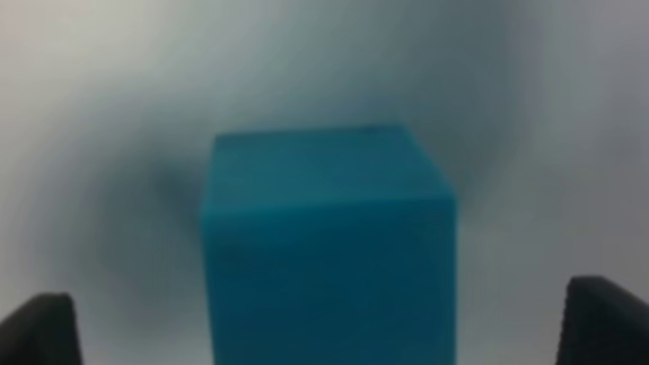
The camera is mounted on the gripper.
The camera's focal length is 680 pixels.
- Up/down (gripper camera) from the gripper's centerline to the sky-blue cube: up
